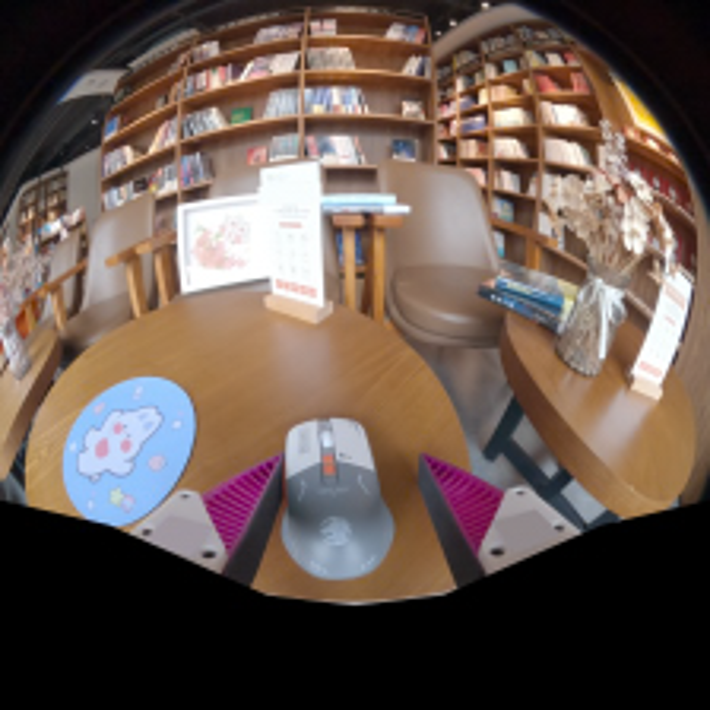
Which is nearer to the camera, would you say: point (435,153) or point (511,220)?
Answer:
Point (435,153)
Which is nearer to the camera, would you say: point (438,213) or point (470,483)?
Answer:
Point (470,483)
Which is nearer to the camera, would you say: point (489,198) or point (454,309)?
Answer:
Point (454,309)
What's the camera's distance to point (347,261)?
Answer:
71.5 centimetres
